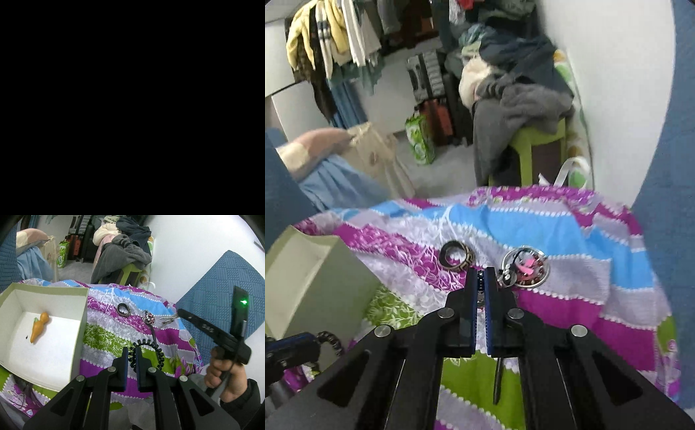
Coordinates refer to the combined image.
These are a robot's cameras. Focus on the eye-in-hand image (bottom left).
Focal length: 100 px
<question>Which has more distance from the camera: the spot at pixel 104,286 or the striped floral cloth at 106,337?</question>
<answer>spot at pixel 104,286</answer>
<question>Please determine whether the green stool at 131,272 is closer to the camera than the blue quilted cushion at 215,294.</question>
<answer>No</answer>
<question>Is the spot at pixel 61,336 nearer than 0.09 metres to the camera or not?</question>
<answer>No</answer>
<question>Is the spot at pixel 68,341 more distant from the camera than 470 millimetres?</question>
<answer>No</answer>
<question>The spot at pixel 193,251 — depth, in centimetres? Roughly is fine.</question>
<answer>40</answer>
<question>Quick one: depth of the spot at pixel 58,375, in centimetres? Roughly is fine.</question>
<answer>15</answer>
